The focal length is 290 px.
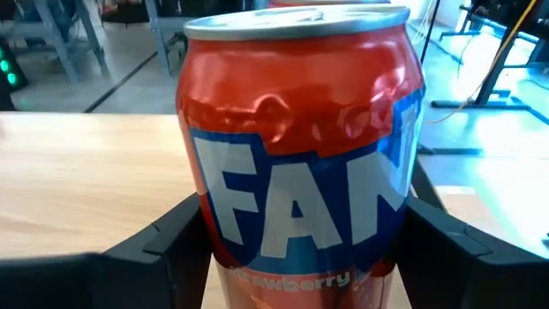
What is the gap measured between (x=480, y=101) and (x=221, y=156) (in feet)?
9.570

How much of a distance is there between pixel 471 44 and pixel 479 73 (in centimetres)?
107.0

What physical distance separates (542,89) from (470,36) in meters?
1.509

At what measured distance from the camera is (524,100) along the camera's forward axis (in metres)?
2.458

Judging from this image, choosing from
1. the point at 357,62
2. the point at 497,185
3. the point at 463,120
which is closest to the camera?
the point at 357,62

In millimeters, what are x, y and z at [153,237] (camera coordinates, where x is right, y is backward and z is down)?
(-28, -66, 19)

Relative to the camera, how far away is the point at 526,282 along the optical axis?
0.166 feet

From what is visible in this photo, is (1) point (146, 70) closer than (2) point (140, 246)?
No

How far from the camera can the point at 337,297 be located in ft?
0.264

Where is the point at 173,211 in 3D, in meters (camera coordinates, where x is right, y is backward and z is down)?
(-0.028, -0.080, 0.016)

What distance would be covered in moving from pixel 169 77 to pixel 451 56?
3.157m

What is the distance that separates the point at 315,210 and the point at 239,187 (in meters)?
0.019

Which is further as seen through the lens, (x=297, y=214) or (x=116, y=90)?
(x=116, y=90)

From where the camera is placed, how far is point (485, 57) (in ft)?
10.632

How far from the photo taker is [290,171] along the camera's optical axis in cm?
6.4

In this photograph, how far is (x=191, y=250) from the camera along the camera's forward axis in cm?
7.0

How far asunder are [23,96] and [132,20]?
1177 mm

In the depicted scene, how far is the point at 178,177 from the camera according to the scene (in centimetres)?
21.6

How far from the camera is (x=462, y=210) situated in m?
0.379

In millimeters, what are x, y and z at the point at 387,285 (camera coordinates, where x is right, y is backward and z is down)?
(36, -90, 41)

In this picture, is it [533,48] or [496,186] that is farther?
[533,48]

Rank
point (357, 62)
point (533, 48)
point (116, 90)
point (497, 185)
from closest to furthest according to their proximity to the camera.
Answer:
point (357, 62)
point (497, 185)
point (116, 90)
point (533, 48)

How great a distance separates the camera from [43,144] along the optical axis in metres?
0.255
